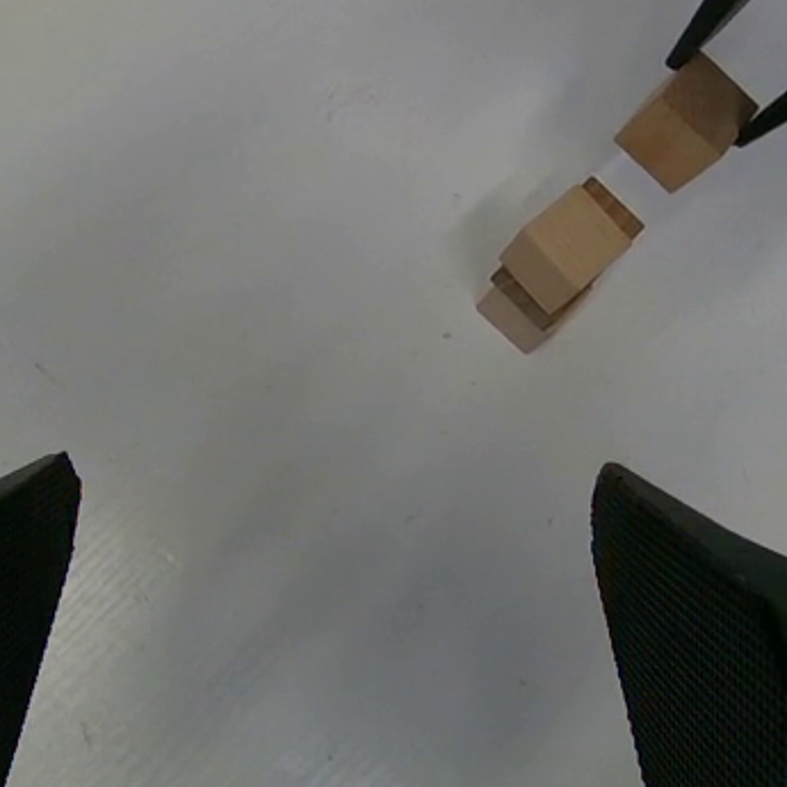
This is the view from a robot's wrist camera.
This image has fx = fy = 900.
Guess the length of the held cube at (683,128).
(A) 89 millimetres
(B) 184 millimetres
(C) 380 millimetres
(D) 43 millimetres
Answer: (D) 43 millimetres
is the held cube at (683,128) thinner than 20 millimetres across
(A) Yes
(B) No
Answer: (B) No
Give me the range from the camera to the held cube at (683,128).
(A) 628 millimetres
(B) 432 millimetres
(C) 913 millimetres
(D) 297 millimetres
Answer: (D) 297 millimetres
